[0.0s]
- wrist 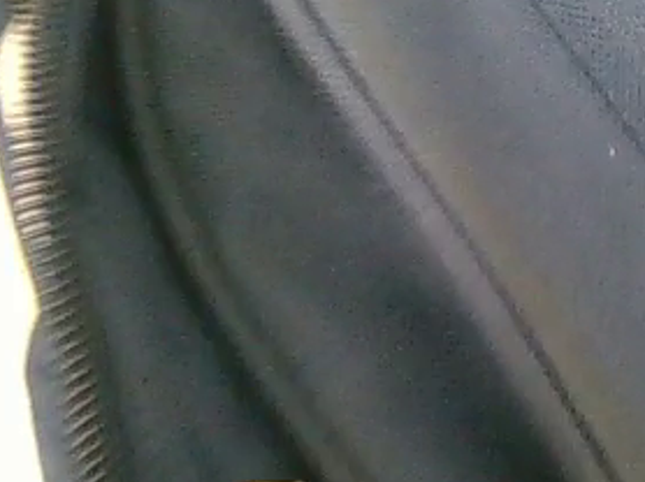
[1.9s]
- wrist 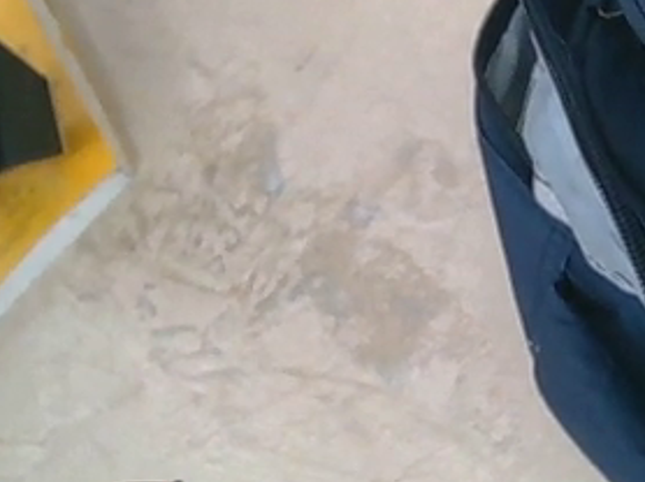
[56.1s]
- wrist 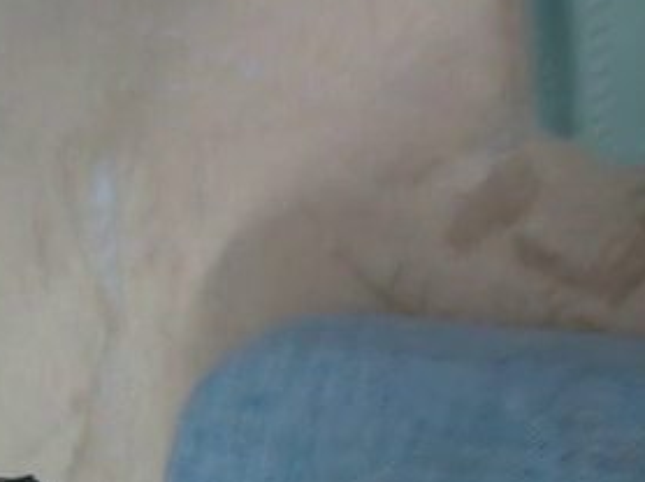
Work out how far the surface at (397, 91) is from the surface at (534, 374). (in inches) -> 2.0 inches
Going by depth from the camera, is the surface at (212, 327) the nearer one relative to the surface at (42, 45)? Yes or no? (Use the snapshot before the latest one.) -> yes
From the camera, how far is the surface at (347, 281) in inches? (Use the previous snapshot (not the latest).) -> 13.6 inches
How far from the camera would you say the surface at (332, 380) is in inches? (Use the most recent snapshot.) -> 5.1 inches
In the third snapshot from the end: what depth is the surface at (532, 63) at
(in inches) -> 4.6 inches
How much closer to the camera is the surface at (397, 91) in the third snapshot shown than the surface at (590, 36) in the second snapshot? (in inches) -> 3.8 inches
